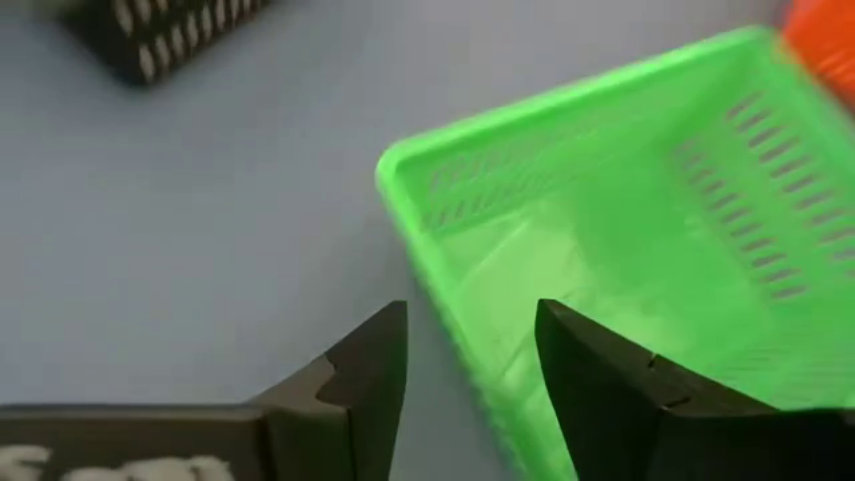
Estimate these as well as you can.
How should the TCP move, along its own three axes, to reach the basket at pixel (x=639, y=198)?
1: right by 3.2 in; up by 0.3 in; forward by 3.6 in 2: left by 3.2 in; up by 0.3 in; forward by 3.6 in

1

